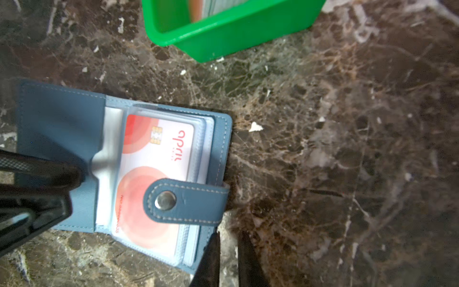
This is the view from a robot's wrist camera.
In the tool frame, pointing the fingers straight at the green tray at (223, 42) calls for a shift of 0.1 in left and 3.8 in up.
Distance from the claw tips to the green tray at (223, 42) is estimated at 4.2 in.
